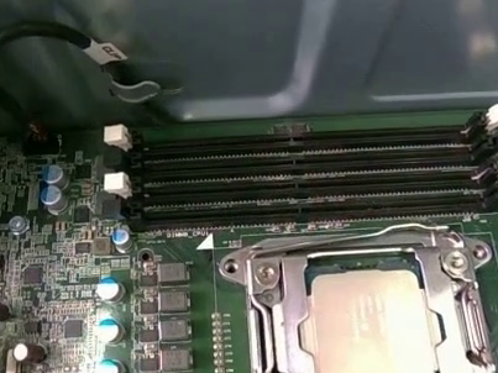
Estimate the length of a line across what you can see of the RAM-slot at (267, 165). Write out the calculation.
Physical span ≈ 13.0 cm
Opposite edges: (132, 172), (464, 156)
Span in the image = √((464 - 132)² + (172 - 156)²) = 332 px
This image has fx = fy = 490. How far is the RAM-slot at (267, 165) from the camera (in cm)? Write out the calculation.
Distance from the camera = focal length × physical span / span in the image = 490 × 13.0 / 332 = 19.2 cm
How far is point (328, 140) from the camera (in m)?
0.196
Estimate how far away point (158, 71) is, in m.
0.179
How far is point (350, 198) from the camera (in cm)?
19.1
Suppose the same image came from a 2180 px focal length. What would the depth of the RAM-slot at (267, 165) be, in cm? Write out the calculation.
Distance from the camera = focal length × physical span / span in the image = 2180 × 13.0 / 332 = 85.4 cm
